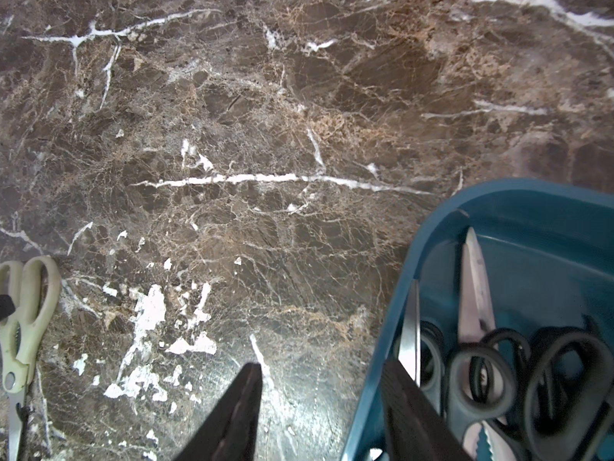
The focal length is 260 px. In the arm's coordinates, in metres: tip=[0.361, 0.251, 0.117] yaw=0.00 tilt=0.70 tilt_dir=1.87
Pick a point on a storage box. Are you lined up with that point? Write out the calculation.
Storage box: at (550, 206)
Spot straight below the gripper: (356, 332)
Offset right in the image ≈ 0.101 m
Offset up in the image ≈ 0.068 m
Image right, in the arm's axes = (cos(yaw), sin(yaw)) = (cos(0.00), sin(0.00)) = (1.000, 0.000)
Image up, in the arm's axes = (-sin(yaw), cos(yaw)) = (0.000, 1.000)
Move = offset right * image right + offset up * image up = 0.101 * (1.000, 0.000) + 0.068 * (0.000, 1.000) = (0.101, 0.068) m
Target = tip + move = (0.361, 0.251) + (0.101, 0.068) = (0.462, 0.319) m
Length of the move = sqrt(0.101^2 + 0.068^2) = 0.122 m
Lined up (within 0.02 m)? 0.122 >= 0.02, so no
